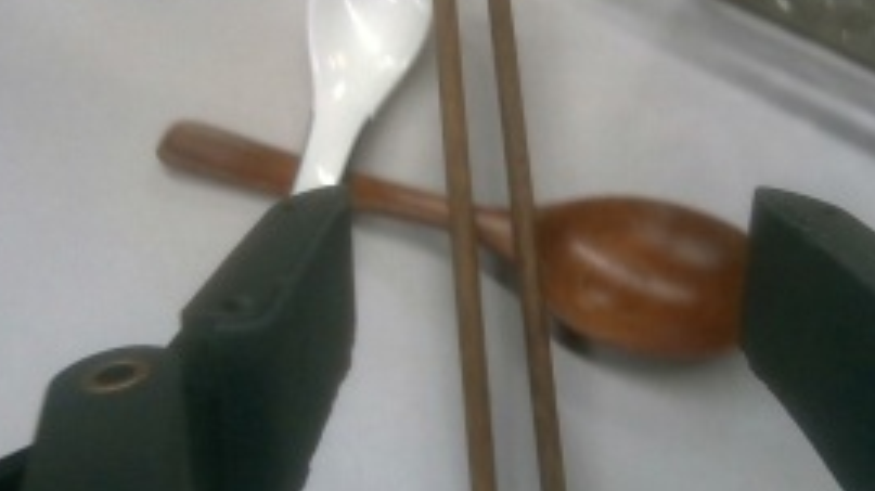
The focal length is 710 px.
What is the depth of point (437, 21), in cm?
20.7
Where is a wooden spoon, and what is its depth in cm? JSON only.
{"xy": [642, 268], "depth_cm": 17.1}
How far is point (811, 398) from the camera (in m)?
0.083
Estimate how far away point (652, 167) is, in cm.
20.4
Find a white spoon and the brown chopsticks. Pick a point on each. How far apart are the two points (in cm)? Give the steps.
White spoon: at (365, 24), depth ≈ 22.3 cm
Brown chopsticks: at (460, 199), depth ≈ 18.3 cm
Difference across the image ≈ 6.3 cm
Depth difference = 22.3 − 18.3 = 4.0 cm
Distance = √(difference across the image² + depth difference²) = √(6.3² + 4.0²) = 7.5 cm
